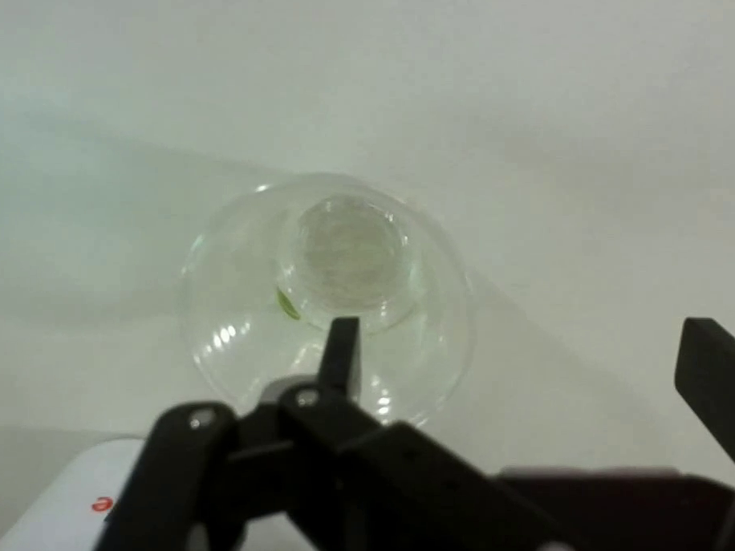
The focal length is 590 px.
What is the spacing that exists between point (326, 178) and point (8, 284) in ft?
0.50

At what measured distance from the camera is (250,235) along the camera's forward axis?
261 millimetres

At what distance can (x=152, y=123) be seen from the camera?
9.71 inches

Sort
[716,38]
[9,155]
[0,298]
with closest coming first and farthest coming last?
[716,38]
[9,155]
[0,298]

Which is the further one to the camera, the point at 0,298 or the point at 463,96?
the point at 0,298

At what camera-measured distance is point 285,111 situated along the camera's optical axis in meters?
0.24

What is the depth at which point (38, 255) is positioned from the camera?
0.27 m

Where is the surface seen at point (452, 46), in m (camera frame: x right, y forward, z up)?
(0.034, 0.229, 0.090)

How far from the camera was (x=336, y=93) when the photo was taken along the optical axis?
0.24m

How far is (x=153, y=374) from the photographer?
0.949 ft

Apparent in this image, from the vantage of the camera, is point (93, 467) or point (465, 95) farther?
point (93, 467)

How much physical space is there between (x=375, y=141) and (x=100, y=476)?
19.3 cm

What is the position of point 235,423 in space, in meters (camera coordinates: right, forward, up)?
(-0.024, 0.112, -0.028)

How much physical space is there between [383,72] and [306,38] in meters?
0.03

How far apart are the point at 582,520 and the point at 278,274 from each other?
0.20 m

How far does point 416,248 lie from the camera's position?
259 mm

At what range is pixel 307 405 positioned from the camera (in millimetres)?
113
